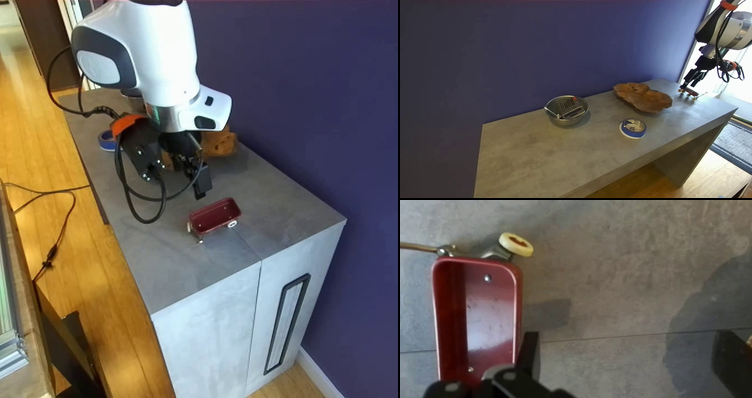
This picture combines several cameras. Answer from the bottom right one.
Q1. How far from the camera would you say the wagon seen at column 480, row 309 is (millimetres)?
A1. about 197mm

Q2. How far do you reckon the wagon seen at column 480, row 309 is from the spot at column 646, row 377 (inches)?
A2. about 6.2in

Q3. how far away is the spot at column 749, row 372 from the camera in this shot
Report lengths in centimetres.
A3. about 13.1cm

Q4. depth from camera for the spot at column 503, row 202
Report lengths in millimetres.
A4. about 188mm

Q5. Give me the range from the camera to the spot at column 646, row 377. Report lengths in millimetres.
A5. about 278mm

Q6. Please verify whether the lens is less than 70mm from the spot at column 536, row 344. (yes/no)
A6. no

